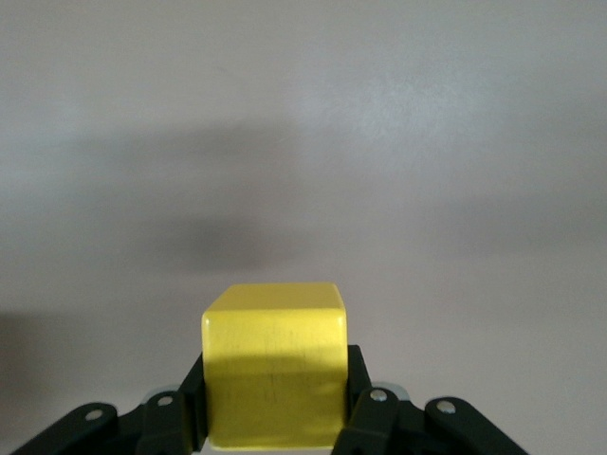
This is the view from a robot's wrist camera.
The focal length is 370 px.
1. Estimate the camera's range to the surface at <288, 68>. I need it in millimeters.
328 millimeters.
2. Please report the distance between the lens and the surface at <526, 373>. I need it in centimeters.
40.1 centimeters.
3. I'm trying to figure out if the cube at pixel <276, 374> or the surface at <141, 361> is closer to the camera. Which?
The cube at pixel <276, 374>.
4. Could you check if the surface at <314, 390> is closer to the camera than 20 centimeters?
Yes.
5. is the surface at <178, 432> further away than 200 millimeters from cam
No.
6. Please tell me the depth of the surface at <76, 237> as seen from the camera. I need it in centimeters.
37.0 centimeters.
